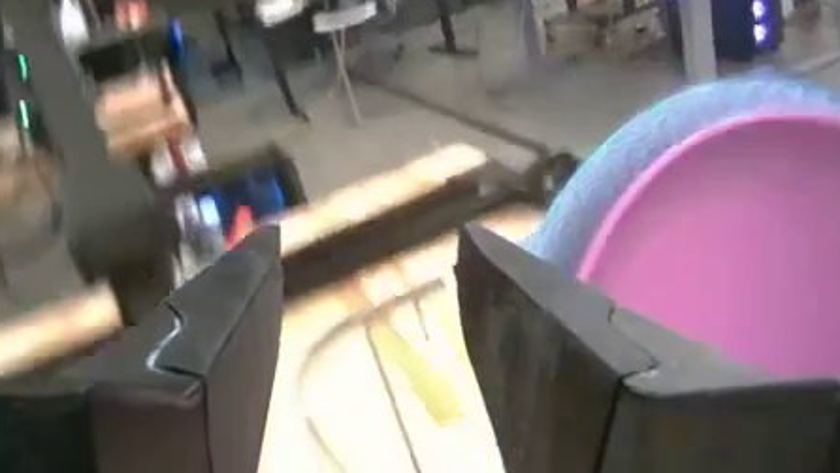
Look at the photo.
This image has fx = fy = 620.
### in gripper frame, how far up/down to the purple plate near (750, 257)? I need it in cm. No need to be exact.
Down 6 cm.

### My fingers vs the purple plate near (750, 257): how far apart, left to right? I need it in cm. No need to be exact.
Right 14 cm.

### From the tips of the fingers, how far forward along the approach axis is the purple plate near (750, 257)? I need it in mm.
~92 mm.

